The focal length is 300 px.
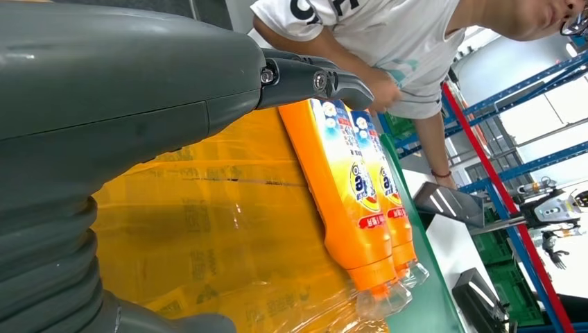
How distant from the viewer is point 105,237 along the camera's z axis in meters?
0.18
